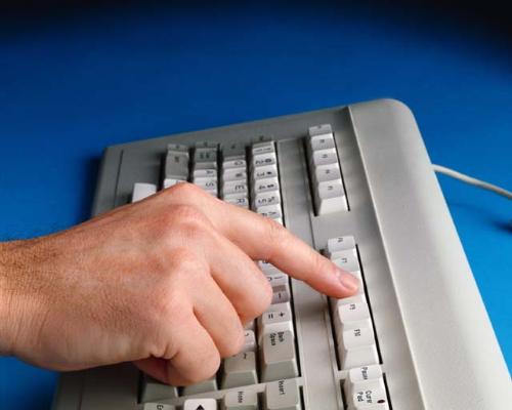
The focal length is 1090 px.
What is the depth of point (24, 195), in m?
0.74
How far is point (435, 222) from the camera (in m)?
0.58
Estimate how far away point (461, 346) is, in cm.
51.5
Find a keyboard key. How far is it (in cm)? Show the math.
Pixel: (278, 357)
Edges: (276, 379), (280, 332)
Size in pixels = sqrt((280 - 276)^2 + (379 - 332)^2) = 47 px
Actual size: about 2.3 cm
Distance from the camera = focal length * actual size / size in pixels = 1090 * 2.3 / 47 = 53.3 cm
